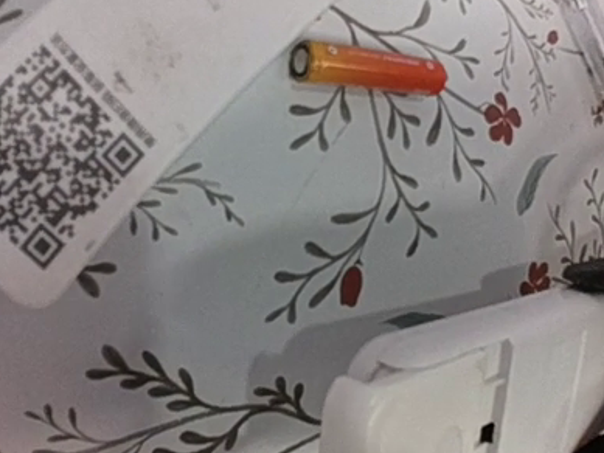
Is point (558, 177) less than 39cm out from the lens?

yes

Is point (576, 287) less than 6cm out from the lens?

no

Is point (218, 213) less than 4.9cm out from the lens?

no

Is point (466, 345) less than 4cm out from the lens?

no

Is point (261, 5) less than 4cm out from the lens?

no

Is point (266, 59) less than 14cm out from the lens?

yes

